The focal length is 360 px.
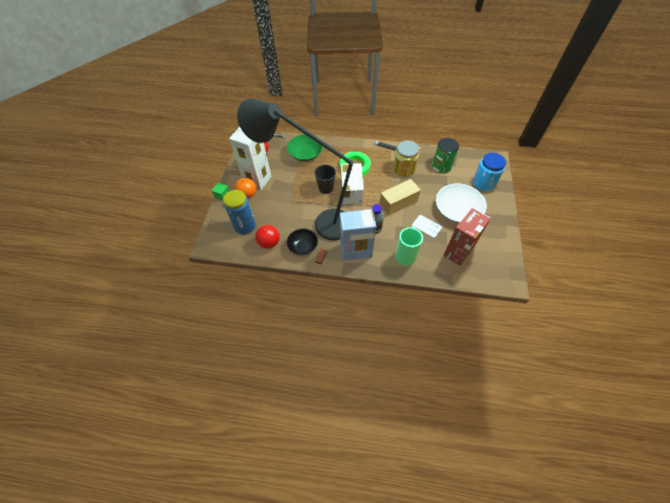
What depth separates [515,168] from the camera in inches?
86.09

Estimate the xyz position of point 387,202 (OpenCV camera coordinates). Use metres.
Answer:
(0.177, -0.163, 1.219)

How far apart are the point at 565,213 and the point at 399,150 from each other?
1282mm

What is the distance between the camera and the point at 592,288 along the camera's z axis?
1760 millimetres

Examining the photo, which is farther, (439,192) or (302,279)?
(302,279)

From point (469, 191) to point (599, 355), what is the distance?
39.54 inches

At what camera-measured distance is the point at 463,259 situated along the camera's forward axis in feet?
3.66

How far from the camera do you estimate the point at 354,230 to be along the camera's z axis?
1030mm

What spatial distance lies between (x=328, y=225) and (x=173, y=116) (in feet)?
6.15

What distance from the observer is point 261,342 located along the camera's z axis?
1650mm

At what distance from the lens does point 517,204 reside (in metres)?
2.04

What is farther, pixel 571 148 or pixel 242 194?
pixel 571 148

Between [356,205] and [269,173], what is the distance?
0.35m

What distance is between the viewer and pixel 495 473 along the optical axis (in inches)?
53.84

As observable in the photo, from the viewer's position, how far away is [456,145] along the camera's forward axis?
1282mm

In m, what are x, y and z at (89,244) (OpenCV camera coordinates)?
(-1.315, -0.036, 1.949)

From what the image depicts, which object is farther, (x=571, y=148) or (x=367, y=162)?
(x=571, y=148)
